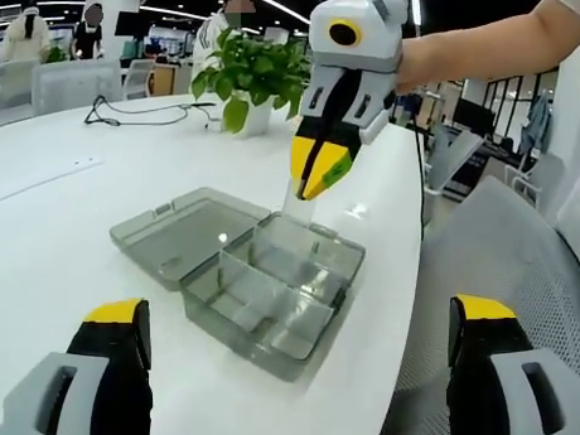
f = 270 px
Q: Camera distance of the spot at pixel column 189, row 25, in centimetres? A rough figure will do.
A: 418 centimetres
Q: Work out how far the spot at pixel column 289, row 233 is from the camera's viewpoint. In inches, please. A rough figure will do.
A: 12 inches
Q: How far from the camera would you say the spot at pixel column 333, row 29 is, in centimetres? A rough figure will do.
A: 17 centimetres
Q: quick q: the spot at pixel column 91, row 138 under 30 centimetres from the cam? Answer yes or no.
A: no
